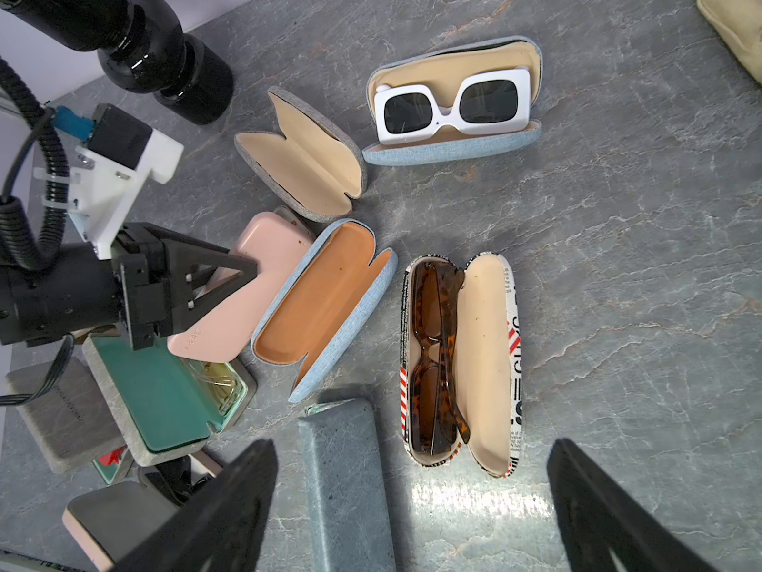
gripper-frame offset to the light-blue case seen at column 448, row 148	right: 3cm, up: 6cm, forward: 22cm
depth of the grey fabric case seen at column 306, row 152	37cm
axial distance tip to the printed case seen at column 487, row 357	14cm
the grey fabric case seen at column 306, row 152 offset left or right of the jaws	left: 12cm
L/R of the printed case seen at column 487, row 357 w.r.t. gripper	right
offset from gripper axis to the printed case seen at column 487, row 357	right: 6cm, down: 8cm
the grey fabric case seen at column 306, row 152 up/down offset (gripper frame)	up: 4cm
